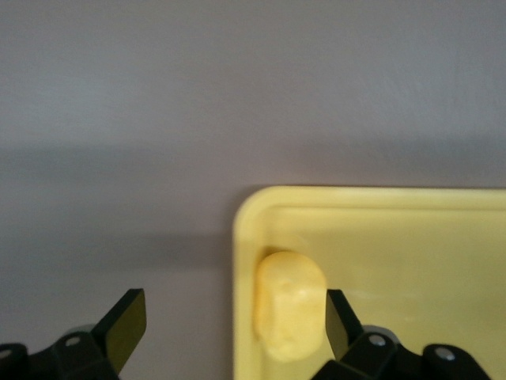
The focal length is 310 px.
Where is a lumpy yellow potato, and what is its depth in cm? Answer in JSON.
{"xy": [289, 315], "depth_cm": 23.4}
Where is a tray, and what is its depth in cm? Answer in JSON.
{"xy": [395, 237], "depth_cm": 25.9}
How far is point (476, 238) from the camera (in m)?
0.260
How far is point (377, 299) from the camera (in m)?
0.271
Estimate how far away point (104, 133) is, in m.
0.252
